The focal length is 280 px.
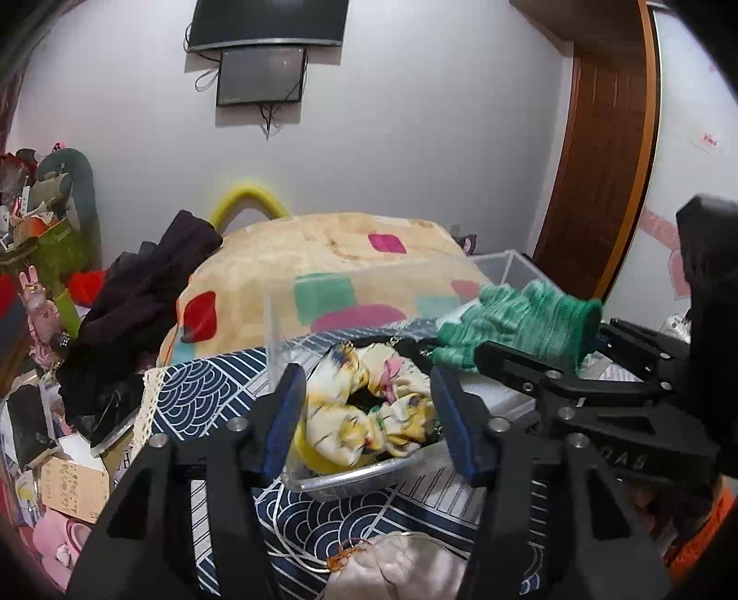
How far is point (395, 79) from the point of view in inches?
44.42

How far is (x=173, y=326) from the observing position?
0.490 metres

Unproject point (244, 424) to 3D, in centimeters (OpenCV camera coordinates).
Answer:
(-3.7, 3.8, 7.3)

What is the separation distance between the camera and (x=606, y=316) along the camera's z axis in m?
1.005

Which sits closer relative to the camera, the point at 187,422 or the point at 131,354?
the point at 187,422

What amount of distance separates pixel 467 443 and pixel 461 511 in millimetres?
135

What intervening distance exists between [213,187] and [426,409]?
4.680ft

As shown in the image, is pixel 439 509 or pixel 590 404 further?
pixel 439 509

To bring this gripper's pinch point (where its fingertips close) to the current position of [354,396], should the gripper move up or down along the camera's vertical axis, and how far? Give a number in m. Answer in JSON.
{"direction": "down", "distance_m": 0.021}

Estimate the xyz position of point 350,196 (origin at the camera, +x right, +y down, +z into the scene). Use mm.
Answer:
(-101, -539, 1447)

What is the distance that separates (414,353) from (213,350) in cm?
35.4

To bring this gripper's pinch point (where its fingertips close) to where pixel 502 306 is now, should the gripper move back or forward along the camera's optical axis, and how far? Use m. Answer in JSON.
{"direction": "forward", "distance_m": 0.057}

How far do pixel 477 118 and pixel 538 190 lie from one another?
2.828 feet

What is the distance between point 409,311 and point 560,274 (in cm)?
211.7

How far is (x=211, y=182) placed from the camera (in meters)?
1.141

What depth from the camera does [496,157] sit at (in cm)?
156.7

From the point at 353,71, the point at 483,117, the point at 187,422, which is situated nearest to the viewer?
the point at 187,422

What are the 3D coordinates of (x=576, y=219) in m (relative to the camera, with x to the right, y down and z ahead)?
(1.501, -0.565, 1.594)

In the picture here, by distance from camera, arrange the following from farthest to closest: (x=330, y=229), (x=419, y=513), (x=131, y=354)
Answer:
(x=330, y=229) > (x=131, y=354) > (x=419, y=513)

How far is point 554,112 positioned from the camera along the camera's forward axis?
4.770ft

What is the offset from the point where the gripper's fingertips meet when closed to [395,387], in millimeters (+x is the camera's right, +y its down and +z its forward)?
(14, 12, 14)

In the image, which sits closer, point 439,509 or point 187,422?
point 439,509

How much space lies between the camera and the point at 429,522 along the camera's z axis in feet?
0.477

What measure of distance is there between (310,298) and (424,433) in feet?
0.508

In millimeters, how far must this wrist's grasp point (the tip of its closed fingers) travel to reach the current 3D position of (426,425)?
38

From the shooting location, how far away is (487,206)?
1.779 metres

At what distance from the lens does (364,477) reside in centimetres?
11.2
